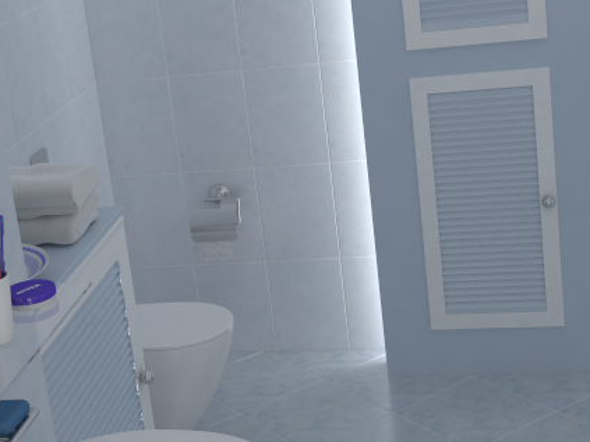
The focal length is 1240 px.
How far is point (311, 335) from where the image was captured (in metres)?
4.30

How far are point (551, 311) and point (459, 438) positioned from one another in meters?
0.55

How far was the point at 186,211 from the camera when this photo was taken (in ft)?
13.9

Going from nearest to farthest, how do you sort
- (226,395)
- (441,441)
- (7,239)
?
(7,239), (441,441), (226,395)

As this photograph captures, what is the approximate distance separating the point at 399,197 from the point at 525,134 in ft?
1.37

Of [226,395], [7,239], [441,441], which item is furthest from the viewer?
[226,395]

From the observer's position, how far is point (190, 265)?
14.1 ft

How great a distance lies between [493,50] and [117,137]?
50.6 inches

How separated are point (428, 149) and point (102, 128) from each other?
1110 mm

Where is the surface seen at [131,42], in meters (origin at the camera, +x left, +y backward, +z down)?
(0.54, -4.05, -0.59)

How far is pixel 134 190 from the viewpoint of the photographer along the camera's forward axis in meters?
4.22

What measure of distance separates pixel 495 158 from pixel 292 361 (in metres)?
1.01

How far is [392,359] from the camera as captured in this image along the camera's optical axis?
4.07m

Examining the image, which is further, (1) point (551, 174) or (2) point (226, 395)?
(2) point (226, 395)

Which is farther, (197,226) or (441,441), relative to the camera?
(197,226)

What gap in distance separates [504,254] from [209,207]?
982 millimetres

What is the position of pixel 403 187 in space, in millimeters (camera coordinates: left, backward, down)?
(-331, -3880, -105)

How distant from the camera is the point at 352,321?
14.0ft

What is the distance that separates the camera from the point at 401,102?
12.4ft

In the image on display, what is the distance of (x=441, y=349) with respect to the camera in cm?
404

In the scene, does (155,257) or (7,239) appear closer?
(7,239)

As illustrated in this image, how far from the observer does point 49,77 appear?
12.1 ft

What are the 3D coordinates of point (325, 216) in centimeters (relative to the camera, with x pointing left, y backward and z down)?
(-10, -415, -2)
